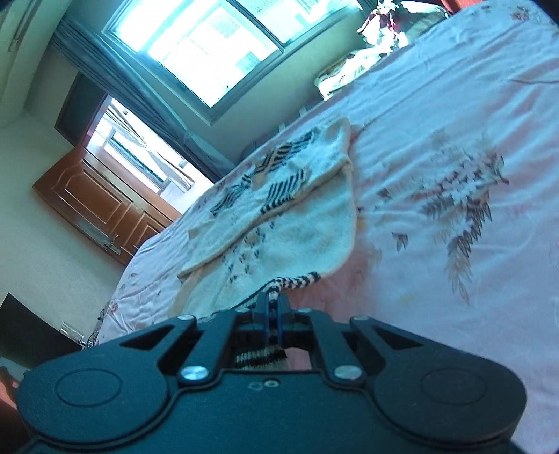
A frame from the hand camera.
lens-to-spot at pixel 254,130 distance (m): 2.0
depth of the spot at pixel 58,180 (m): 1.8
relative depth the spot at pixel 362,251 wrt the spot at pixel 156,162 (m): -3.6
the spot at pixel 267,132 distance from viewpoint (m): 2.0
